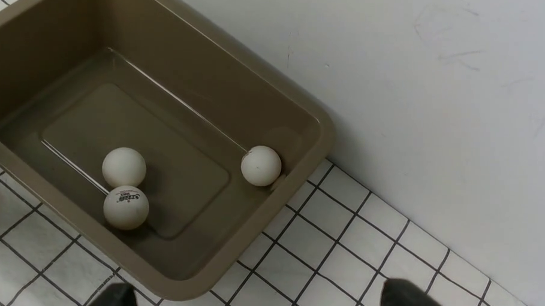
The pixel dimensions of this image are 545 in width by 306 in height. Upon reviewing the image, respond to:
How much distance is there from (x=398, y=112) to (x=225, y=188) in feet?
0.594

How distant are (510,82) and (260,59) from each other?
24.2 cm

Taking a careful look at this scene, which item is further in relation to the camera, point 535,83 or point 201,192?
point 201,192

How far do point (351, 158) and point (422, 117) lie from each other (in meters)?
0.108

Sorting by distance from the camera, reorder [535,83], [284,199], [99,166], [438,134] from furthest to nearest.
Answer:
[99,166]
[438,134]
[284,199]
[535,83]

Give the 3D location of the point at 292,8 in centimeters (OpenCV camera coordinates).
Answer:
(1.7, -12.9, 49.3)

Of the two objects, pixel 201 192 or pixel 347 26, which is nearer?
pixel 347 26

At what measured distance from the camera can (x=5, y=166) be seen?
1.343 ft

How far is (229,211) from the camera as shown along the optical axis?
0.529 meters

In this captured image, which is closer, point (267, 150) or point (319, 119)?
point (319, 119)

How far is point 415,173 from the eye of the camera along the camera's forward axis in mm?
529

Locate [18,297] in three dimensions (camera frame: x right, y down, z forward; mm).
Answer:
(-214, 122, 444)

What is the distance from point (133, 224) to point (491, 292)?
357 millimetres

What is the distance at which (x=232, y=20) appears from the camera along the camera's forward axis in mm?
549

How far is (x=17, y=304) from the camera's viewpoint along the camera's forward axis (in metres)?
0.440

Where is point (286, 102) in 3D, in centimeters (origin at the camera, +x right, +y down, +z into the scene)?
(1.3, -4.8, 51.2)

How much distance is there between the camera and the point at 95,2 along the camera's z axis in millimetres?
561

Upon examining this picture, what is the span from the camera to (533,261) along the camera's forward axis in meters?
0.509

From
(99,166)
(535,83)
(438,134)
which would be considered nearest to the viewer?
(535,83)

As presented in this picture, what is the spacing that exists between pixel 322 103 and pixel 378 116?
0.060 meters

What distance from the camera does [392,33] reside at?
0.447 metres

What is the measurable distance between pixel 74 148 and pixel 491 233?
408 millimetres

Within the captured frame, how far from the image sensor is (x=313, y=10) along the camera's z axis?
481mm
